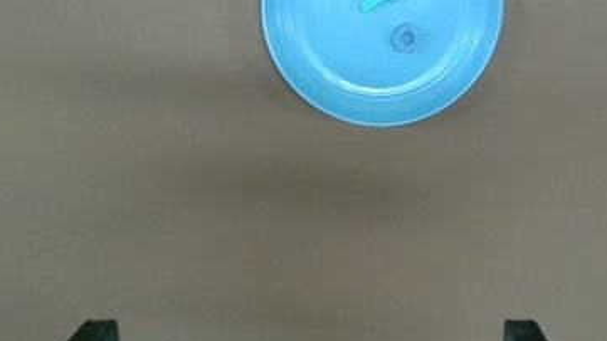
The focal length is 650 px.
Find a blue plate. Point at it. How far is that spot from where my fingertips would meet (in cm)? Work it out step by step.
Where the fingertips would meet: at (314, 334), depth ≈ 16.4 cm
Blue plate: at (380, 5), depth ≈ 55.3 cm
Ahead = object depth - fingertip depth = 55.3 - 16.4 = 38.9 cm
Right of the fingertips ≈ 3.2 cm
Down from the fingertips ≈ -13.2 cm
Total distance = sqrt(ahead^2 + right^2 + down^2) = sqrt(38.9^2 + 3.2^2 + (-13.2)^2) = 41.2 cm
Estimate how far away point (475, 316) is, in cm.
61.6
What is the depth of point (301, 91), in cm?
54.4
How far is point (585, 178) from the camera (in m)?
0.597
